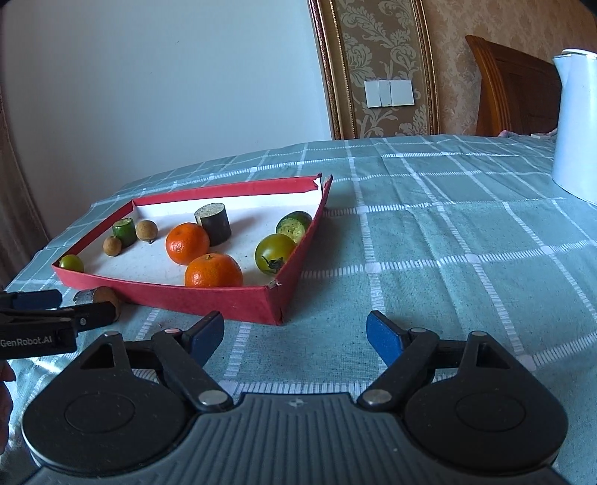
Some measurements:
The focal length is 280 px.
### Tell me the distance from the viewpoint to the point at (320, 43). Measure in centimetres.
65.3 centimetres

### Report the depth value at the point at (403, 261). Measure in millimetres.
215 millimetres

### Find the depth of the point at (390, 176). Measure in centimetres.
37.8 centimetres

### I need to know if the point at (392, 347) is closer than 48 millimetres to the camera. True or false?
false

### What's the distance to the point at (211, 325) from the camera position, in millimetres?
116 millimetres

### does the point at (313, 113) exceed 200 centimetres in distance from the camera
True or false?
false

